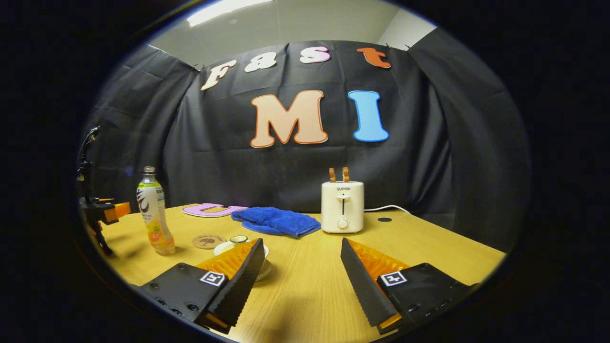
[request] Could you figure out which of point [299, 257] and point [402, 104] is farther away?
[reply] Point [402, 104].
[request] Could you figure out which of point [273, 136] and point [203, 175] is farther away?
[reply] Point [203, 175].
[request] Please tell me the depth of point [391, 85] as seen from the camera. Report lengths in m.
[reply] About 0.608 m.
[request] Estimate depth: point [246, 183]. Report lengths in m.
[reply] About 0.801 m.
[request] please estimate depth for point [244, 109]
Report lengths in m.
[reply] About 0.755 m.
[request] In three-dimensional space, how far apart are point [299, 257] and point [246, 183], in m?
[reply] About 0.622 m.
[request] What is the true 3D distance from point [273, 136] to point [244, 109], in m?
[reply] About 0.288 m.
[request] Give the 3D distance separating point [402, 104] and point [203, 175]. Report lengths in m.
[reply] About 1.279 m.
